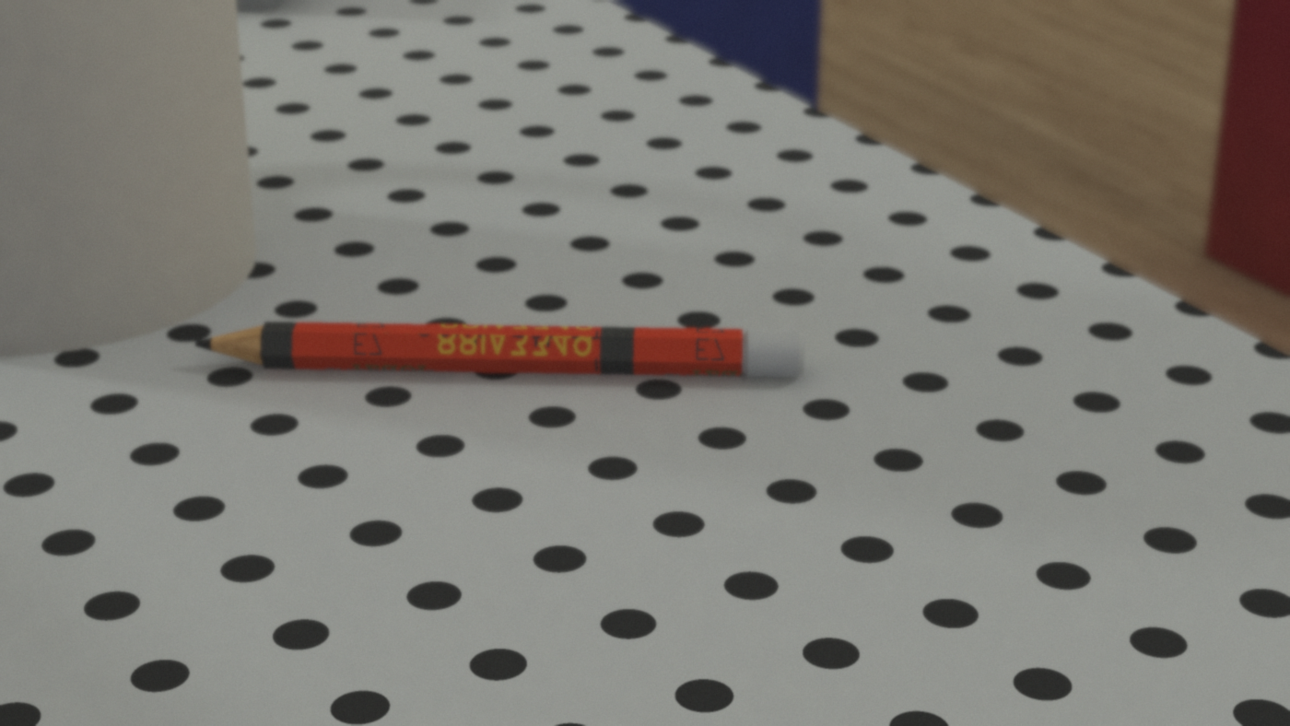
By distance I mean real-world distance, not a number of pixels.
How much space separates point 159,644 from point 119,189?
0.364 ft

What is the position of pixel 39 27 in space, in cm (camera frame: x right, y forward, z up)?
(-10.4, 38.9, 5.8)

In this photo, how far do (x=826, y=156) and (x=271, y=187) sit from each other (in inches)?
4.85

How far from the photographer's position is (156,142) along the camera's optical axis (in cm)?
41.0

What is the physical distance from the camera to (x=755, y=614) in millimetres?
335

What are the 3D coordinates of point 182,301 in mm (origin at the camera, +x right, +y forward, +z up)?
(-87, 426, 12)

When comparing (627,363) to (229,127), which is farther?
(229,127)

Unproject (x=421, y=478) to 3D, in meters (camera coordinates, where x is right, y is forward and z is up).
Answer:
(-0.037, 0.372, -0.019)

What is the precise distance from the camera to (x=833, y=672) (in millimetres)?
321

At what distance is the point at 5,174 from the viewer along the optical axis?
1.308 feet

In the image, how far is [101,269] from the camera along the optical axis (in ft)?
1.35

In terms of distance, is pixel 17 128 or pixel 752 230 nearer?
pixel 17 128

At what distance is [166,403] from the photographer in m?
0.40

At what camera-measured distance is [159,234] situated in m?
0.42

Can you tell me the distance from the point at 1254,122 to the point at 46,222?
6.685 feet

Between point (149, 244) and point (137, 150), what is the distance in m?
0.02

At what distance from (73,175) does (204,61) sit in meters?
0.03

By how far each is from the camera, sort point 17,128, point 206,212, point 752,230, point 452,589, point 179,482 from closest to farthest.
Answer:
point 452,589
point 179,482
point 17,128
point 206,212
point 752,230

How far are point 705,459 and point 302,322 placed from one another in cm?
8.1

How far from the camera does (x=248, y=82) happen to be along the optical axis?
552mm

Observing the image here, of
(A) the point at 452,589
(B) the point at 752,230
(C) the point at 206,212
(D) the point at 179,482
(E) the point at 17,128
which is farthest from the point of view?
(B) the point at 752,230

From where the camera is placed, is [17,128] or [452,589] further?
[17,128]

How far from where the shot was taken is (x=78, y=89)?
0.40m
